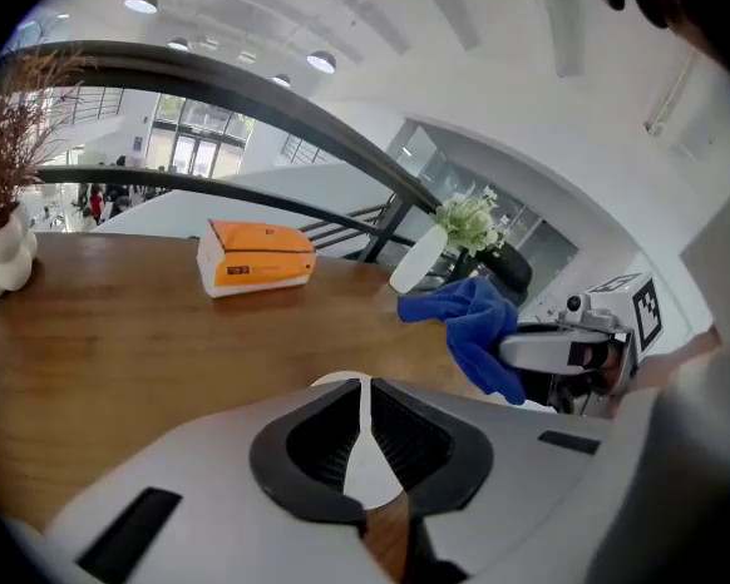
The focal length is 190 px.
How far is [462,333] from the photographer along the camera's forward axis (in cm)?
13.2

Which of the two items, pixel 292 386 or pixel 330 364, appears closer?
pixel 292 386

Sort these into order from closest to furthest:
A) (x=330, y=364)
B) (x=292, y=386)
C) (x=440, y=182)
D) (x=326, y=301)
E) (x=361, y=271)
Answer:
(x=292, y=386)
(x=330, y=364)
(x=326, y=301)
(x=361, y=271)
(x=440, y=182)

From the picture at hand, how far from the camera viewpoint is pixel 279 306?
10.33 inches

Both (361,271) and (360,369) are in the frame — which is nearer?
(360,369)

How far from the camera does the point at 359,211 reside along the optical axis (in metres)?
2.386

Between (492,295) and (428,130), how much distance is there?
14.702 feet

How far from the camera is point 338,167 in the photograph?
1.804m

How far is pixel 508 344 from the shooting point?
122 mm

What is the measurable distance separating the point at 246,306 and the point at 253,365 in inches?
3.37

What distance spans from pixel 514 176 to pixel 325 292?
3955 millimetres

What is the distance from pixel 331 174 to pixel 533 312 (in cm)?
356.7

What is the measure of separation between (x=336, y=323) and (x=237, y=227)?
202mm

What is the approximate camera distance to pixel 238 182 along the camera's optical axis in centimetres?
137.1

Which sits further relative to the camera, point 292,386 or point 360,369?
point 360,369

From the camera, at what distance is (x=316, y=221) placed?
2.146 metres

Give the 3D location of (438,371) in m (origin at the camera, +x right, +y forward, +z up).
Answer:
(0.148, 0.353, -0.162)

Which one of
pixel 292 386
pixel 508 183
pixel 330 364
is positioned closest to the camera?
pixel 292 386

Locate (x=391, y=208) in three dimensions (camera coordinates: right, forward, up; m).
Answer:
(0.104, 0.691, 0.323)

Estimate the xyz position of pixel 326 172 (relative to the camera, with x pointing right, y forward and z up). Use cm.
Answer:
(-40.6, 177.8, 126.7)

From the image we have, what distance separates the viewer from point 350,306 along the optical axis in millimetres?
357

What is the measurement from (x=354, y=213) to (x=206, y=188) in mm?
2244

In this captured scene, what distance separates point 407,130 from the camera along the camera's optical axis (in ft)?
8.634
